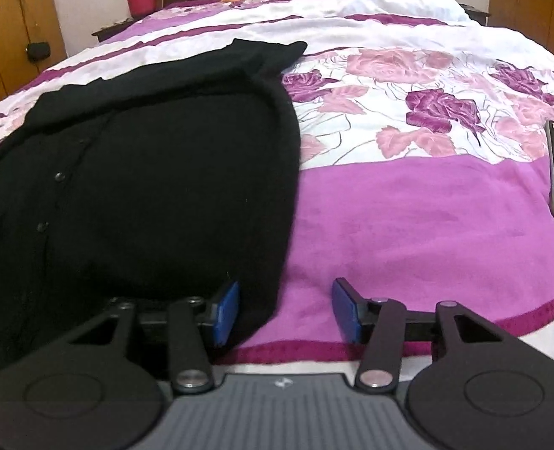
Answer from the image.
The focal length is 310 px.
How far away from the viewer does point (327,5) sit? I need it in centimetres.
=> Its depth is about 66.9 cm.
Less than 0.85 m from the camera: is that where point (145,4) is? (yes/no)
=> No.
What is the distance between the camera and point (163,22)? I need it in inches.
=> Looks like 45.1 in.
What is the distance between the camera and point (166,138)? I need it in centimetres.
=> 24.6 cm from the camera.
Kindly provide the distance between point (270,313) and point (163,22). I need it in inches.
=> Roughly 58.0 in.
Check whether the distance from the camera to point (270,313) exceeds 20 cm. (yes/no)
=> No.
